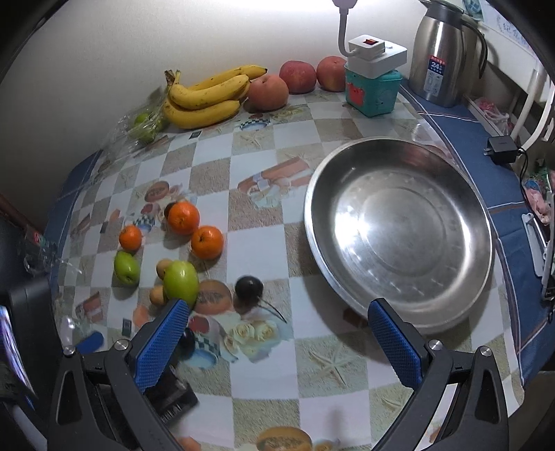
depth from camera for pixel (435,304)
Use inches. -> Somewhere near 6.5in.
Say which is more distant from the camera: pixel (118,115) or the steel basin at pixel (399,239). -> Farther: pixel (118,115)
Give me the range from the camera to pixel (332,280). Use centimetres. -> I'd estimate 17.1cm.
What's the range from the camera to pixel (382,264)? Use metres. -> Close to 0.200m.
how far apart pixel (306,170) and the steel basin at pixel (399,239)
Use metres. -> My estimate is 0.143m.
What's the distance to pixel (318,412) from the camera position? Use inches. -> Around 5.8in.
